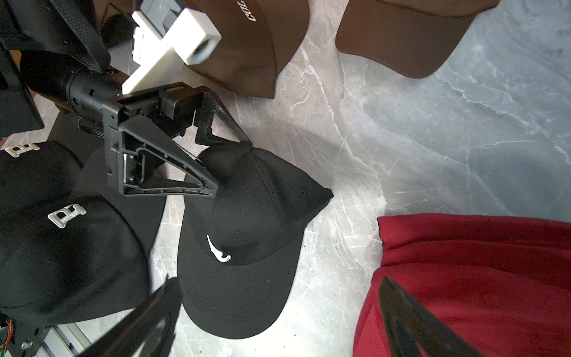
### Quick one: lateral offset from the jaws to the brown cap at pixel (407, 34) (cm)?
16.4 right

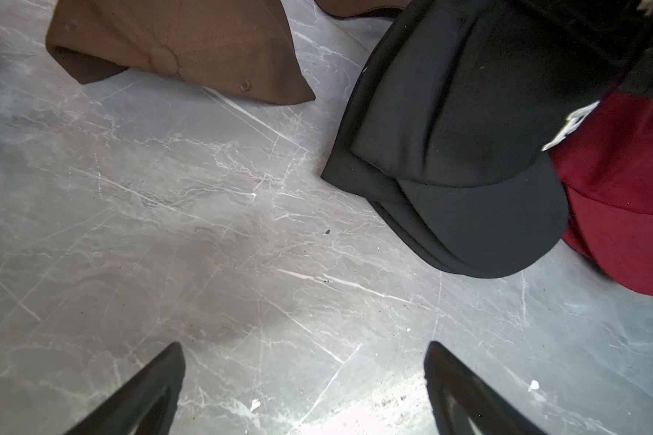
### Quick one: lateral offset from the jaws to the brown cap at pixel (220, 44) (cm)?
6.0 left

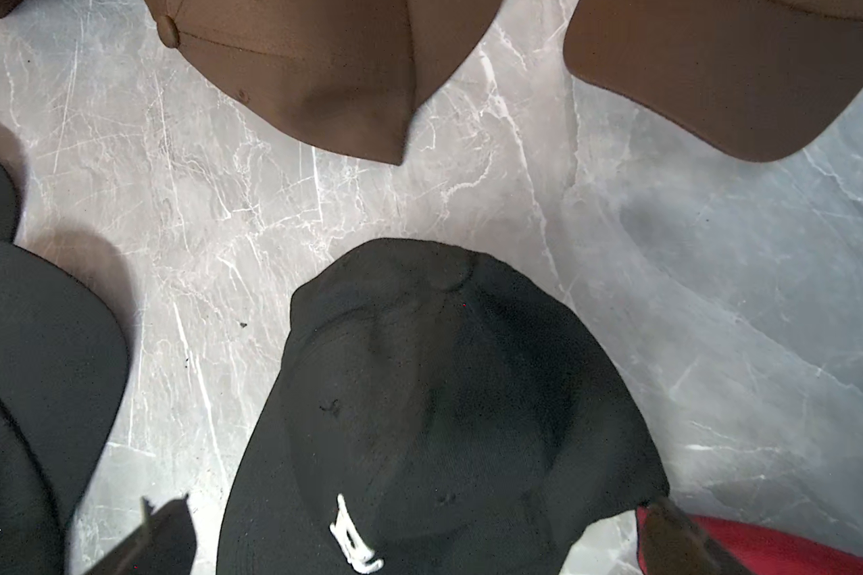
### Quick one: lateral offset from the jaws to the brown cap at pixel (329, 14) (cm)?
5.1 left

